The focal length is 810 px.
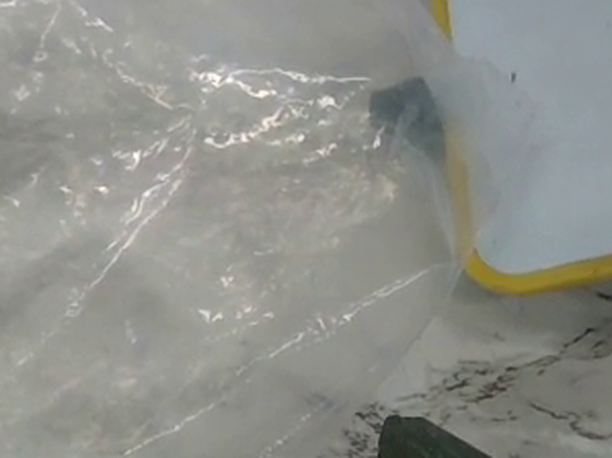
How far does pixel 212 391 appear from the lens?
0.871 feet

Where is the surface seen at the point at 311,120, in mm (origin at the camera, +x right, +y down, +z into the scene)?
(1, -41, 325)

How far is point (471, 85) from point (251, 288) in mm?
103

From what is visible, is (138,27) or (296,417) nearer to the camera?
(296,417)

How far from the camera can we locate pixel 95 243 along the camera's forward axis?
290 mm

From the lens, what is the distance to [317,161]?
1.035 ft

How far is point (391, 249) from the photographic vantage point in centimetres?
29.9

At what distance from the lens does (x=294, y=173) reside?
312 mm

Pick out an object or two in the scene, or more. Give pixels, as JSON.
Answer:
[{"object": "clear bag", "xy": [81, 208]}]

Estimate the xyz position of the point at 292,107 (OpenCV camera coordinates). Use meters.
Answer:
(-0.006, -0.046, 0.327)

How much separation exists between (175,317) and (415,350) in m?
0.083

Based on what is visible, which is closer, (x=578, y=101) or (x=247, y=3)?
(x=578, y=101)

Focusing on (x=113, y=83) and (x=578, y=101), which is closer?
(x=578, y=101)

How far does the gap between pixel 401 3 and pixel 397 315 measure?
14.3 centimetres

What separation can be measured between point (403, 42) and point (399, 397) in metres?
0.152

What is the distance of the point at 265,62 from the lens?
338 mm

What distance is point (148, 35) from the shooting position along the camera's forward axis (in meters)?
0.340

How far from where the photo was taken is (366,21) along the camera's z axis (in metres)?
0.353
